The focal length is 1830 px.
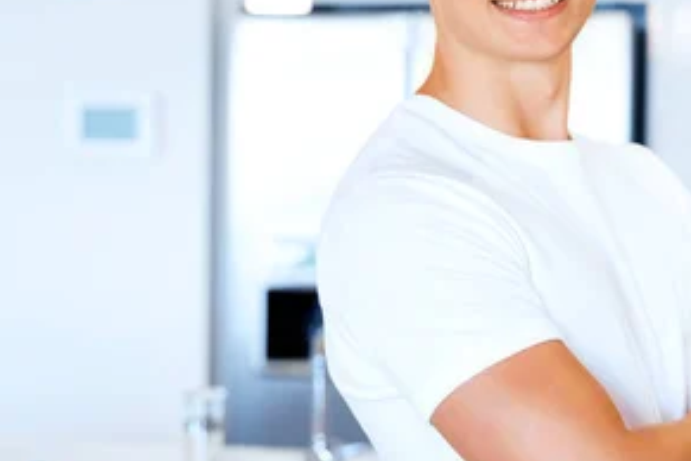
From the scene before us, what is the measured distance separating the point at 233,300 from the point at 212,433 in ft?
4.23

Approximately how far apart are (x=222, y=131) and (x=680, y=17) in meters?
1.17

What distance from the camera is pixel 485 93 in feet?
5.02

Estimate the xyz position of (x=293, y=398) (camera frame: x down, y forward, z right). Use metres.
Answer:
(0.41, 4.53, -0.13)

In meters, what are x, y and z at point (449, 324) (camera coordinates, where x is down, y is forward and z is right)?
(0.07, 1.32, 0.08)

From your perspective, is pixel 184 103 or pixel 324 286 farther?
pixel 184 103

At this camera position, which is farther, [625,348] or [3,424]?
[3,424]

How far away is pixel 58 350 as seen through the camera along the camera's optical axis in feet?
15.3

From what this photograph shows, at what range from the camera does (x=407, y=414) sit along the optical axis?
143cm

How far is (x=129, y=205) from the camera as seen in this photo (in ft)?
15.2

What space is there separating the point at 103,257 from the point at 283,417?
0.62 meters

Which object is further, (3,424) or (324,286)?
(3,424)

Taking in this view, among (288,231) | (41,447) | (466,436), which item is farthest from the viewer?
(288,231)

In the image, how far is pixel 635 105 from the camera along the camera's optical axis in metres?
4.42

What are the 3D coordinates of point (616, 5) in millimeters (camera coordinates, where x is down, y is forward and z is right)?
(-541, 4449, 651)

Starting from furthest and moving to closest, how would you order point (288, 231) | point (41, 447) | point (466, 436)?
point (288, 231)
point (41, 447)
point (466, 436)

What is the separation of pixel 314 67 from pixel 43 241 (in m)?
0.83

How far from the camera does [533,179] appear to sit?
151cm

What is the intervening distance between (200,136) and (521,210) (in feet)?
10.4

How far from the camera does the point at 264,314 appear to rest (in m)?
4.55

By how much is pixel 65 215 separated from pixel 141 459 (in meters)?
1.19

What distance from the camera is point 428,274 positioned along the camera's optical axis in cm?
134

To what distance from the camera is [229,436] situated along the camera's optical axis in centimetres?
456
